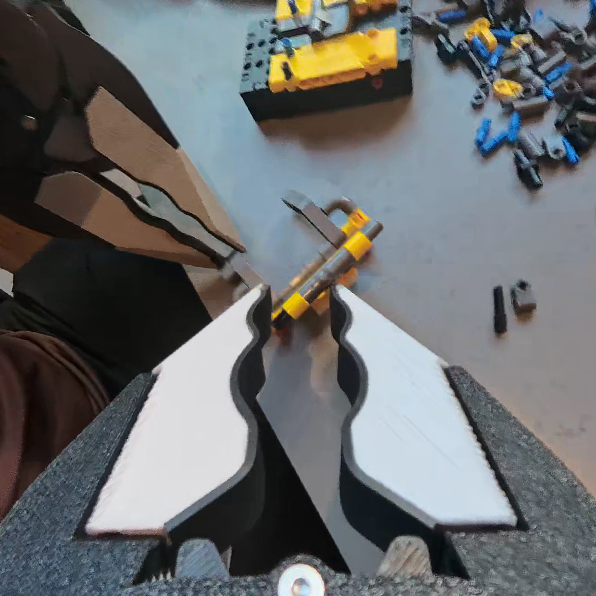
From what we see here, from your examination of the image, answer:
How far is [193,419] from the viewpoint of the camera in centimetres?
8.0

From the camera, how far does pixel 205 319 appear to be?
430mm

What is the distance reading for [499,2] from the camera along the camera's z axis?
0.827 ft

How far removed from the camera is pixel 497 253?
0.677 ft

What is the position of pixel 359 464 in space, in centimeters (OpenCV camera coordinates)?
(1.1, 3.1, 7.0)

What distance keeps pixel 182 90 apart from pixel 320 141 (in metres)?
0.13

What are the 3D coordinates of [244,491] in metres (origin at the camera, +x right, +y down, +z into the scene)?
(-0.009, 0.034, 0.067)

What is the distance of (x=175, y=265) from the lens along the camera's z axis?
431 mm

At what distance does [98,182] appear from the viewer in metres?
0.21

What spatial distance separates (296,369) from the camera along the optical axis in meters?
0.22

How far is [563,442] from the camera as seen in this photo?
0.553 feet

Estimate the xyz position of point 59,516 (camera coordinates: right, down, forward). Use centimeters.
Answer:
(-3.8, 3.5, 6.1)

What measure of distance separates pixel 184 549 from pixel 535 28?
29.2 centimetres

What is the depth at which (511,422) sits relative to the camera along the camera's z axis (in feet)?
0.26

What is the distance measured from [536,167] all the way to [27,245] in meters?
1.08
